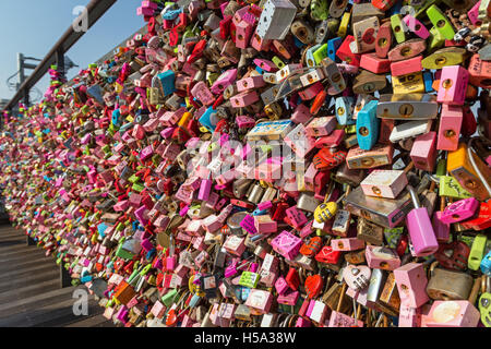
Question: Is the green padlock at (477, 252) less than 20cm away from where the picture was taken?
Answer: No

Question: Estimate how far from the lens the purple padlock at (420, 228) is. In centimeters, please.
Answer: 37.3cm

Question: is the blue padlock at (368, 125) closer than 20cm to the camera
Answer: No

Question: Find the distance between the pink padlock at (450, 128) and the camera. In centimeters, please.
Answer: 36.0cm

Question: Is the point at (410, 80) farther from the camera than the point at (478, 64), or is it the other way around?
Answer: The point at (410, 80)

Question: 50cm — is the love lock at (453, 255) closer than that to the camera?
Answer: Yes

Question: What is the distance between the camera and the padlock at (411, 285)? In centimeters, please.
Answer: 37.7cm

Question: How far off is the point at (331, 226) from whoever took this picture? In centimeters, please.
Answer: 46.8cm

